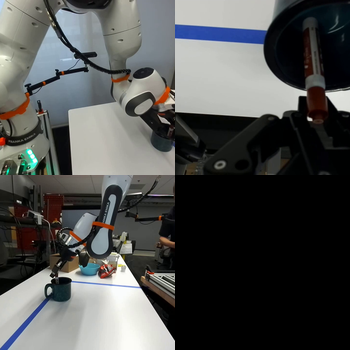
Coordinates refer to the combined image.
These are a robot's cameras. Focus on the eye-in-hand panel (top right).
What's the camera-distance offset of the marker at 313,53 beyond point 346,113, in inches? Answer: About 1.0 inches.
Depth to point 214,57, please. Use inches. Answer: About 11.2 inches.
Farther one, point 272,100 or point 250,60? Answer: Point 272,100.
